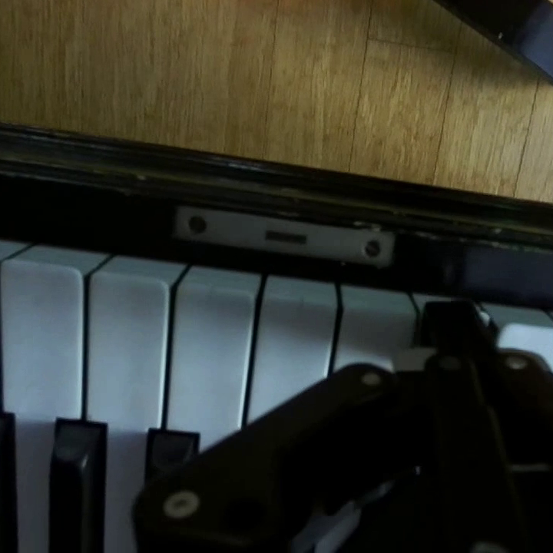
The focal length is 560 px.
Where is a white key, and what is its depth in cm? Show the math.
Position in the image: (294, 340)
Opposite edges: (256, 348), (330, 357)
Size in pixels = sqrt((330 - 256)**2 + (357 - 348)**2) = 75 px
Real size ~ 2.2 cm
Depth = focal length * real size / size in pixels = 560 * 2.2 / 75 = 16.4 cm
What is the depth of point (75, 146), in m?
0.197
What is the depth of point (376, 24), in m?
0.824
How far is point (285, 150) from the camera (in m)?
0.877
